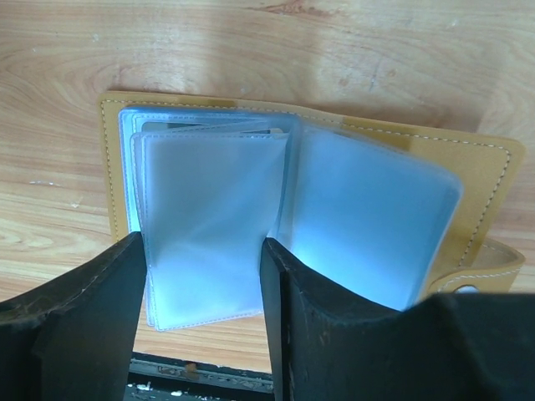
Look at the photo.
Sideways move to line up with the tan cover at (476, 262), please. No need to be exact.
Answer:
5 inches to the right.
